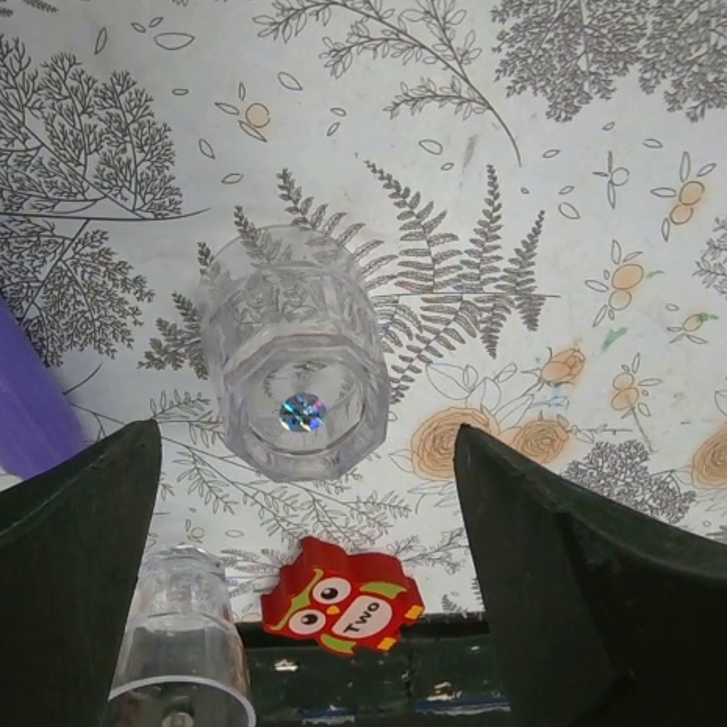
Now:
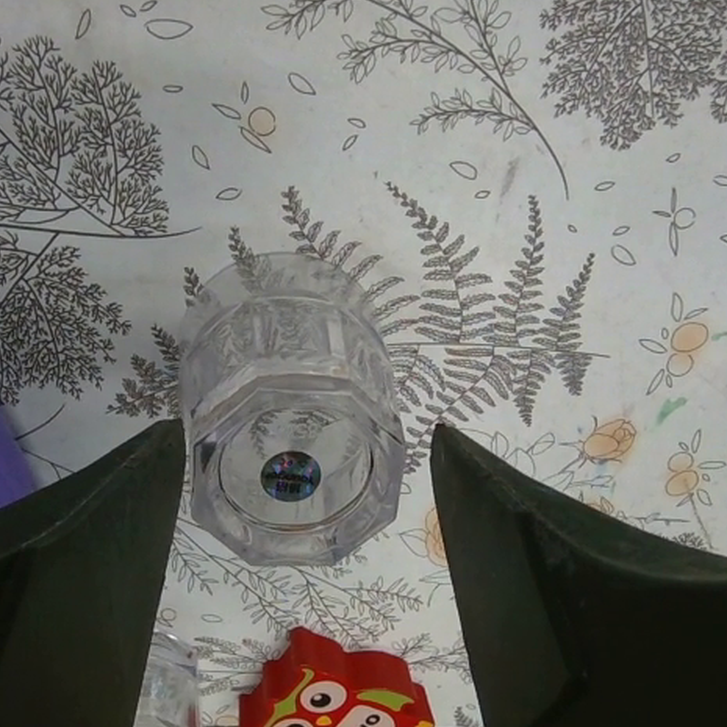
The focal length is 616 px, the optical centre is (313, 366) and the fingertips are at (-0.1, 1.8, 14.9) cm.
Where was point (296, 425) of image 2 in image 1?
[302, 372]
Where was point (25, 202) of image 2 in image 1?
[59, 195]
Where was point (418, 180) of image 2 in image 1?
[392, 157]
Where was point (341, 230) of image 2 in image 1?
[329, 203]
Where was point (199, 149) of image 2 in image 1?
[205, 142]
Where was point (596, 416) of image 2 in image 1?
[551, 347]
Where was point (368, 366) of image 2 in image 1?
[357, 320]
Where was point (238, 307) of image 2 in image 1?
[248, 277]
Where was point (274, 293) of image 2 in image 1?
[276, 263]
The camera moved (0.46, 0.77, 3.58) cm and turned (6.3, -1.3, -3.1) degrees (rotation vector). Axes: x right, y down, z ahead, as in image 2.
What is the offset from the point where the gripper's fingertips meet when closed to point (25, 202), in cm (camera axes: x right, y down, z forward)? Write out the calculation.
Match in image 1: (59, 195)
Lens distortion: small
Corrected for the turn = (59, 195) rotated by (-6.3, 1.3, 3.1) degrees = (89, 255)
Disparity in x = 89 − 25 = 64 px
Pixels from centre = 89 − 313 = -224 px
Depth = (focal length × move right − pixels from centre × move ahead) ÷ disparity = (616 × 0.46 − (-224) × 3.58) ÷ 64 = (283.36 − (-801.92)) ÷ 64 = 1085.28 ÷ 64 = 17.0 cm
Right of the camera = (x − centre x) × depth ÷ focal length = (25 − 313) × 17.0 ÷ 616 = -7.9 cm
Down from the camera = (y − centre y) × depth ÷ focal length = (202 − 366) × 17.0 ÷ 616 = -4.5 cm
From the fingertips = (right, down, depth) − fingertips = (-7.9, -4.5, 17.0) − (-0.1, 1.8, 14.9) = (-7.8, -6.3, 2.1) cm
Would closing now pinch that exact spot? no
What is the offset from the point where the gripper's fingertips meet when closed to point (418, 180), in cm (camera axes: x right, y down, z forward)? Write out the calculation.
Match in image 1: (392, 157)
Lens distortion: small
Corrected for the turn = (392, 157) rotated by (-6.3, 1.3, 3.1) degrees = (413, 234)
Disparity in y = 234 − 180 = 54 px
Pixels from centre = 234 − 366 = -132 px
Depth = (focal length × move down − pixels from centre × move ahead) ÷ disparity = (616 × 0.77 − (-132) × 3.58) ÷ 54 = (474.32 − (-472.56)) ÷ 54 = 946.88 ÷ 54 = 17.5 cm
Right of the camera = (x − centre x) × depth ÷ focal length = (418 − 313) × 17.5 ÷ 616 = 3.0 cm
Down from the camera = (y − centre y) × depth ÷ focal length = (180 − 366) × 17.5 ÷ 616 = -5.3 cm
From the fingertips = (right, down, depth) − fingertips = (3.0, -5.3, 17.5) − (-0.1, 1.8, 14.9) = (3.1, -7.1, 2.6) cm
Would closing now pinch that exact spot? no
